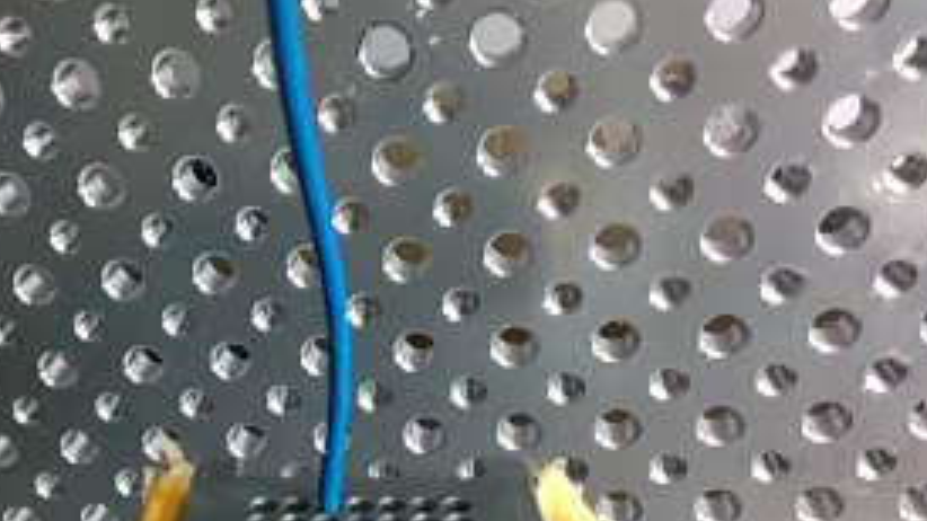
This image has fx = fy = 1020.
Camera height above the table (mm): 191
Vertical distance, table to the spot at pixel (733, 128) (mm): 0
